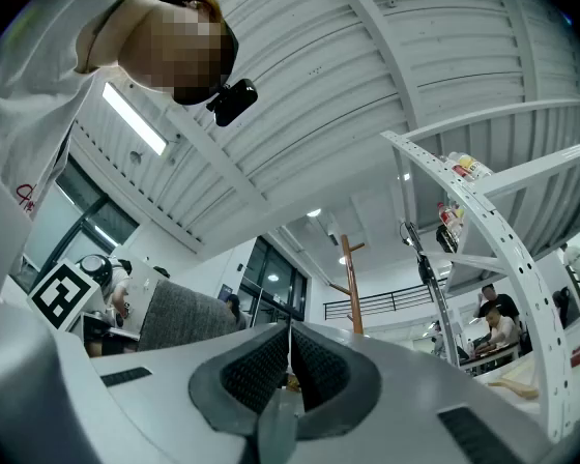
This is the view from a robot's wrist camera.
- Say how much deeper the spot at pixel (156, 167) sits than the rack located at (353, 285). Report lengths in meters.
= 1.26
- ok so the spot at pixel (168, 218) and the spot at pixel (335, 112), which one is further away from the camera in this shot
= spot at pixel (168, 218)
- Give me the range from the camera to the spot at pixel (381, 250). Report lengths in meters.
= 5.35
